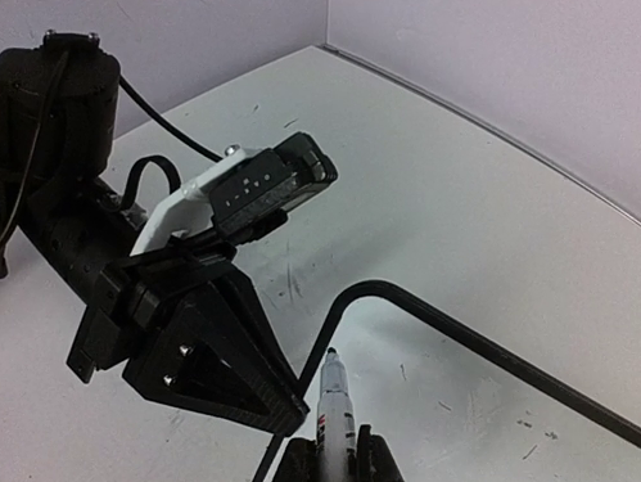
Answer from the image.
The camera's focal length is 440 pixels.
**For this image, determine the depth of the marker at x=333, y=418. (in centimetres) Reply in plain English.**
The depth of the marker at x=333, y=418 is 10.2 centimetres.

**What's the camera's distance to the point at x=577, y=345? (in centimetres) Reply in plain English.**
From the viewpoint of this photo, the point at x=577, y=345 is 36.3 centimetres away.

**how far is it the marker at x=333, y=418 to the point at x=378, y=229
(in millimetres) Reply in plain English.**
A straight line from the marker at x=333, y=418 to the point at x=378, y=229 would be 359 millimetres long.

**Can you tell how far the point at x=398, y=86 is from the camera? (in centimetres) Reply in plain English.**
From the lens, the point at x=398, y=86 is about 63.9 centimetres away.

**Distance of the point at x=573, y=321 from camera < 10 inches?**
No

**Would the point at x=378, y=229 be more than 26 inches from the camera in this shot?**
No

